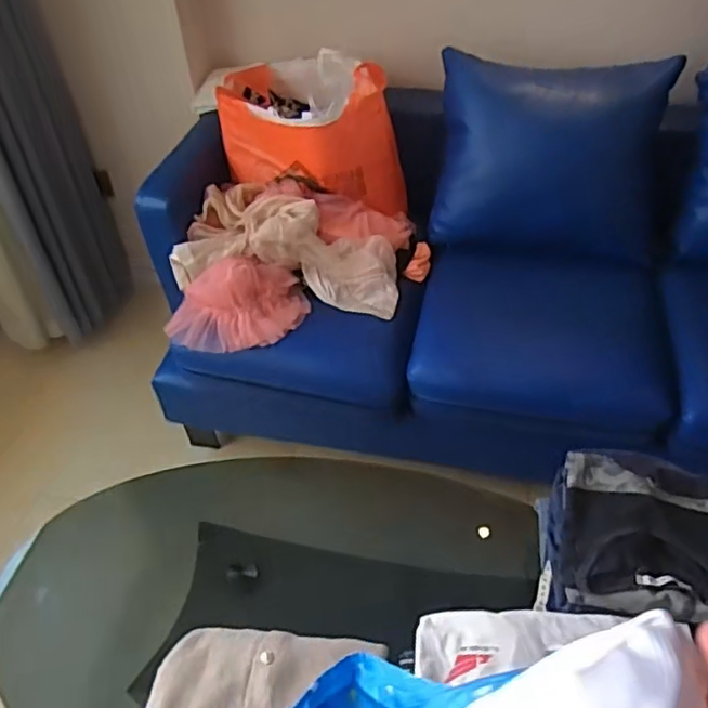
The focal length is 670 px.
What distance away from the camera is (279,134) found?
4.938ft

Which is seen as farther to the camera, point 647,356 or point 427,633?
point 647,356

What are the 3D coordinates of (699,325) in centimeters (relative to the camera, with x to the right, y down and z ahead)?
(76.6, -6.4, 147.5)

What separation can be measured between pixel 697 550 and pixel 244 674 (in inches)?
22.52

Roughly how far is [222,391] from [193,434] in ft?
0.840

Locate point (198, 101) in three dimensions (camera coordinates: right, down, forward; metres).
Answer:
(-0.400, -0.650, 1.713)

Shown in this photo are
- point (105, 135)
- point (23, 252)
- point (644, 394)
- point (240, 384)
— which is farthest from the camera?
point (105, 135)

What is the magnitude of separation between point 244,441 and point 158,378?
29.5cm

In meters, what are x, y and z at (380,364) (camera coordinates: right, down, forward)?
(0.056, 0.022, 1.418)

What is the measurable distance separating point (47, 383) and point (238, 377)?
3.611 ft

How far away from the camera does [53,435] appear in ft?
7.213

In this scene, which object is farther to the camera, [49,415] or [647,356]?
[49,415]

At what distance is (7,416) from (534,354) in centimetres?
169.2

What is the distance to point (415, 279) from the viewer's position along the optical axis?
1.544 metres

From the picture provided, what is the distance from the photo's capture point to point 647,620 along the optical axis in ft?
0.968

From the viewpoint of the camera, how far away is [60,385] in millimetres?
2238

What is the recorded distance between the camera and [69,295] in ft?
6.387

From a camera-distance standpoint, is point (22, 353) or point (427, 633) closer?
point (427, 633)

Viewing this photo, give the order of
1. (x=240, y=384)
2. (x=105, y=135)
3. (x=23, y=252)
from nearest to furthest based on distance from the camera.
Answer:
(x=240, y=384) < (x=23, y=252) < (x=105, y=135)

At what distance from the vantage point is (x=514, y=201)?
4.981ft

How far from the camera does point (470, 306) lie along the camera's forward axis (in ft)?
4.413

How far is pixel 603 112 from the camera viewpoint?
140.1cm

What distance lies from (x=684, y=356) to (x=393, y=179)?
779 millimetres
